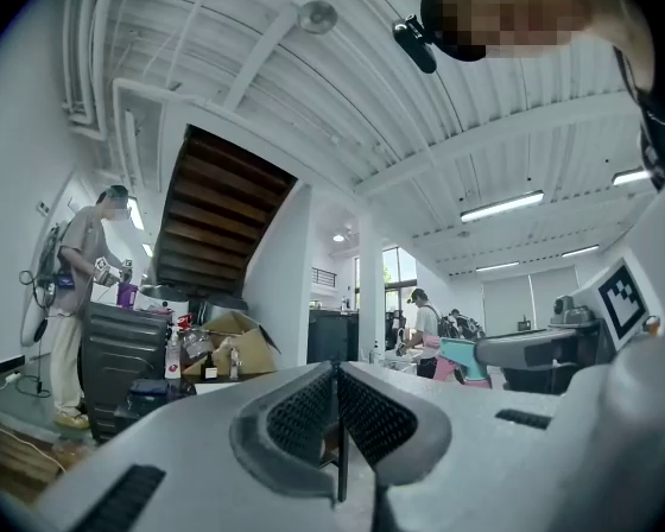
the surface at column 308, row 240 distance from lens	174 cm
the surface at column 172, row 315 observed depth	84 cm
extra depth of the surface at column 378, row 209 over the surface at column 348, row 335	47 cm
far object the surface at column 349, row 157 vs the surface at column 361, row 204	the surface at column 361, row 204
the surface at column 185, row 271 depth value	222 cm
